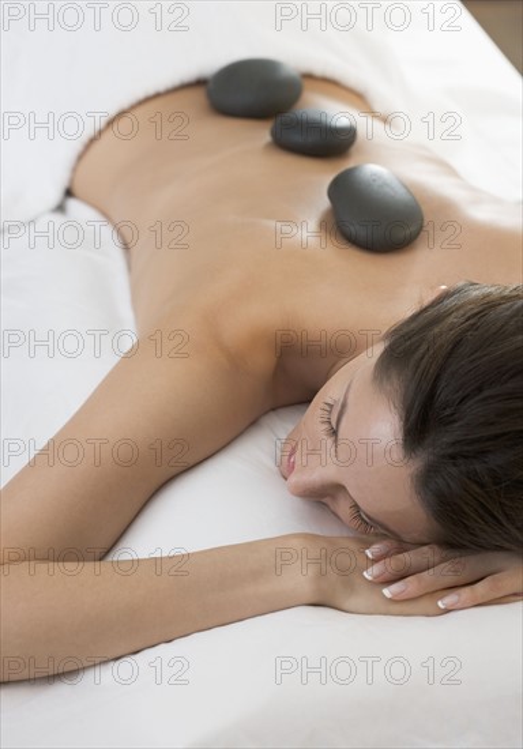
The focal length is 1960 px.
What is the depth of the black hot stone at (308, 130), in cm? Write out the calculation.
Endpoints: (272, 123), (355, 140)
Actual span: about 6.8 cm
Span in the image = sqrt((355 - 272)^2 + (140 - 123)^2) = 85 px
Depth = focal length * actual span / span in the image = 1960 * 6.8 / 85 = 156.8 cm
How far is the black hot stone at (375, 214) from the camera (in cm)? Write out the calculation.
Endpoints: (331, 210), (422, 210)
Actual span: about 6.7 cm
Span in the image = 422 - 331 = 91 px
Depth = focal length * actual span / span in the image = 1960 * 6.7 / 91 = 144.3 cm
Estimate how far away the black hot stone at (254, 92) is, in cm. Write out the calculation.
Endpoints: (206, 89), (302, 89)
Actual span: about 7.9 cm
Span in the image = 302 - 206 = 96 px
Depth = focal length * actual span / span in the image = 1960 * 7.9 / 96 = 161.3 cm
